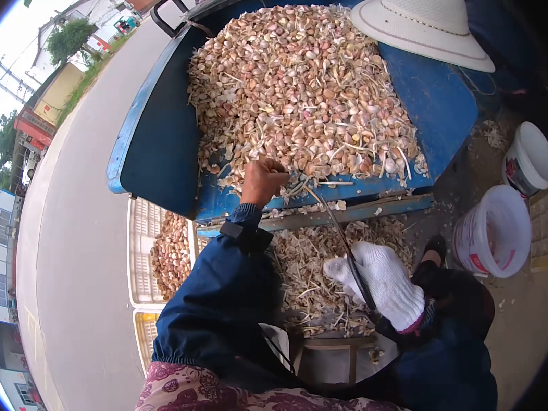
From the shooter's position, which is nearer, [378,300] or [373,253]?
[378,300]

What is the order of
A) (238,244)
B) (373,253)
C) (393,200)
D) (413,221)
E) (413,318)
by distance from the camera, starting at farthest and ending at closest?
1. (413,221)
2. (393,200)
3. (238,244)
4. (373,253)
5. (413,318)

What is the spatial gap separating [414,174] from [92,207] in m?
2.450

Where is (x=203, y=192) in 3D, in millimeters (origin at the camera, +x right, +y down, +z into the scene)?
(-200, -37, 573)

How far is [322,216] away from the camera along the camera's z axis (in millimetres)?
447

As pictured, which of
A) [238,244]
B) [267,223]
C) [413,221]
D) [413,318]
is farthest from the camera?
[413,221]

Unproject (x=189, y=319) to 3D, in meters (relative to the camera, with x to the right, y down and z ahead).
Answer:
(-0.107, 0.147, 0.226)

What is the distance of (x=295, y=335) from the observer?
0.671 metres

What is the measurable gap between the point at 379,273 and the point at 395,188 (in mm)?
257

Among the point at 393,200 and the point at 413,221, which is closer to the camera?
the point at 393,200

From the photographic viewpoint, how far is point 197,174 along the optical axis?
1.952 feet

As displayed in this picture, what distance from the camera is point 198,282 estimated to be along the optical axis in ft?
0.941

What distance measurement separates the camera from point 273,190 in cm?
39.0

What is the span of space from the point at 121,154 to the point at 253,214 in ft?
1.066

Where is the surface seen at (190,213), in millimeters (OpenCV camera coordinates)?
(-232, 21, 556)

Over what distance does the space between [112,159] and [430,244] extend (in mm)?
1048

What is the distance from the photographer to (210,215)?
0.537 metres

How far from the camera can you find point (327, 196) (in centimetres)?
44.7

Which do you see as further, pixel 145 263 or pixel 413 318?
pixel 145 263

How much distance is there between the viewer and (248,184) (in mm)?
375

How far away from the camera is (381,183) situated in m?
0.410

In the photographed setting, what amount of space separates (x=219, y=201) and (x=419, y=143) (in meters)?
0.530

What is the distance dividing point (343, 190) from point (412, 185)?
0.162 m
